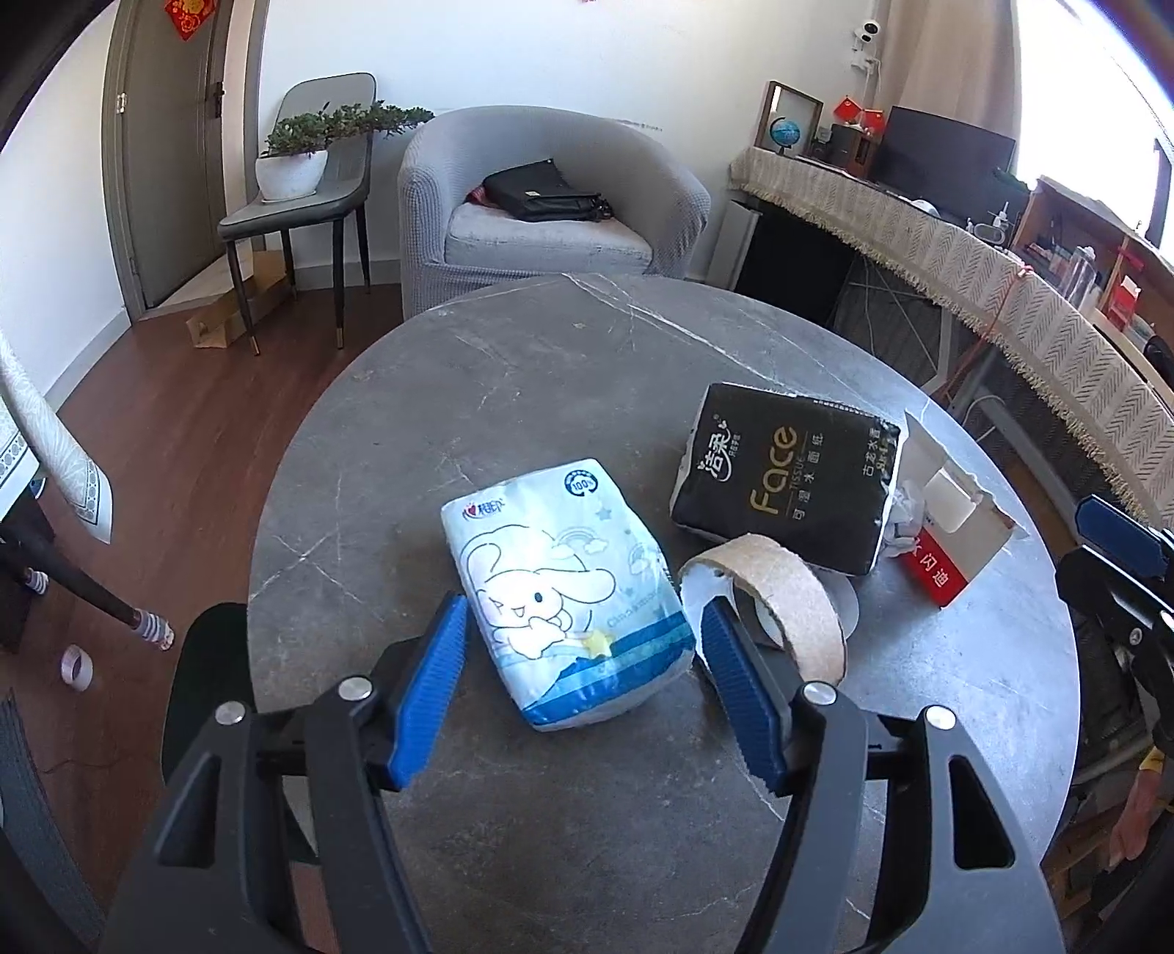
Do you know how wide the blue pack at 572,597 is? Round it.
6 centimeters
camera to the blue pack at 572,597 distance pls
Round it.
12 centimeters
